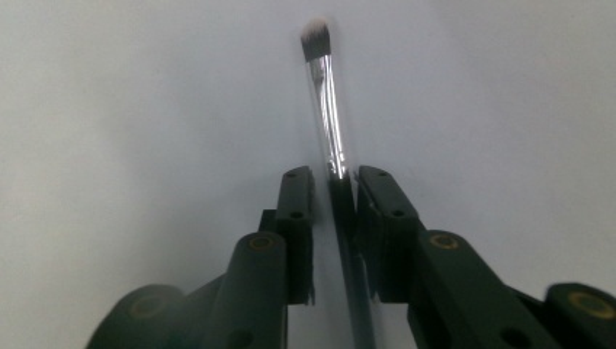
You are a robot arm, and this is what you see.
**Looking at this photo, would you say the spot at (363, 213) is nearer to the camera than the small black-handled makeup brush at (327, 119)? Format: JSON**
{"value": true}

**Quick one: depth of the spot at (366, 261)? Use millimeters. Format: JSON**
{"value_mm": 84}

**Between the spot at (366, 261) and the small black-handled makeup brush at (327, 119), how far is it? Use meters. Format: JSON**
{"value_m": 0.049}

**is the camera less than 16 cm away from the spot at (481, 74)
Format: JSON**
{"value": true}

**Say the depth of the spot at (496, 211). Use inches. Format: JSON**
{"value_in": 4.3}

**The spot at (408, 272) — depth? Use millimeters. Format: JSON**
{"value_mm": 74}

